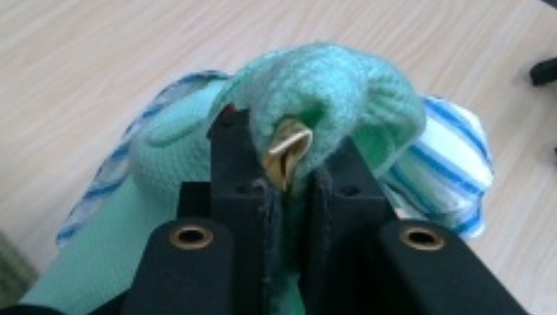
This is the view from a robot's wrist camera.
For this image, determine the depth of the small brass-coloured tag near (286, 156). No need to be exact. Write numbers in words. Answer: ninety-three millimetres
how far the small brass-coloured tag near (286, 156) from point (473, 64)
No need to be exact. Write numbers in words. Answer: four hundred fifty-nine millimetres
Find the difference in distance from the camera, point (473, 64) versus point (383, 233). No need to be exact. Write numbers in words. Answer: four hundred twenty-nine millimetres
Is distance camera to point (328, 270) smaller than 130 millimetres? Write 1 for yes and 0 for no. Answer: 1
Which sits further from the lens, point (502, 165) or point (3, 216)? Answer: point (502, 165)
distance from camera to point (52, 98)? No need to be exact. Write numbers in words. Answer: three hundred ninety-nine millimetres
